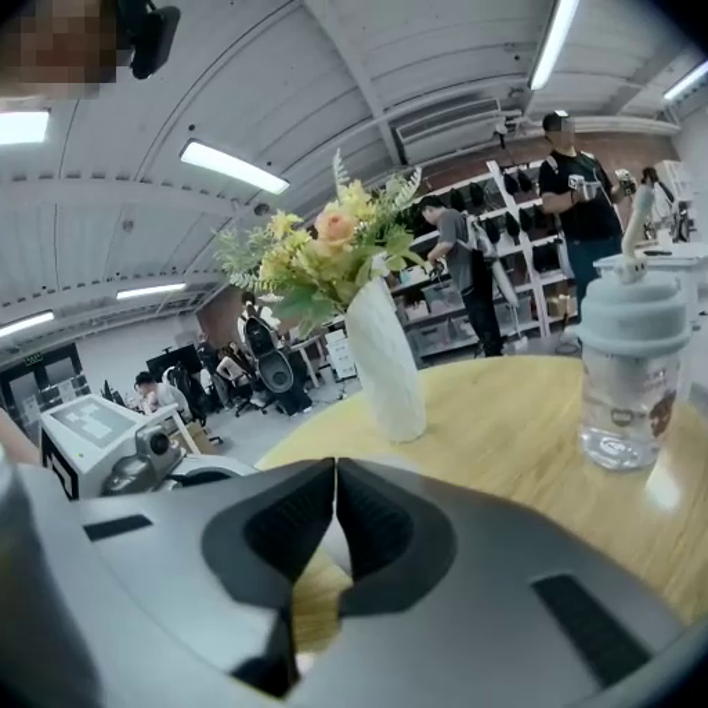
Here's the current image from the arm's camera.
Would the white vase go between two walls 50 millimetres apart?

No.

